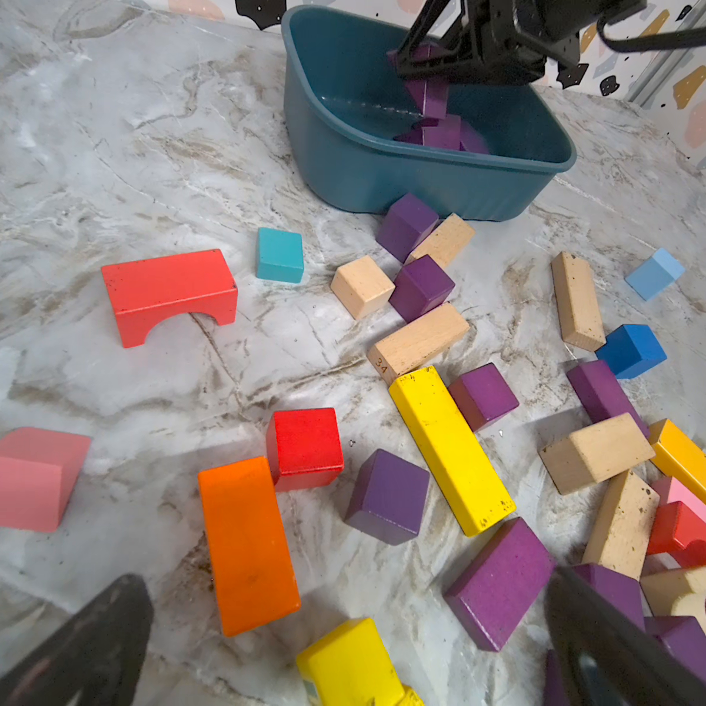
Left/right offset of the flat orange wooden bar at [244, 545] with respect to the end effector? Left by 41mm.
After going 20mm forward, am I still short of the flat orange wooden bar at [244, 545]? Yes.
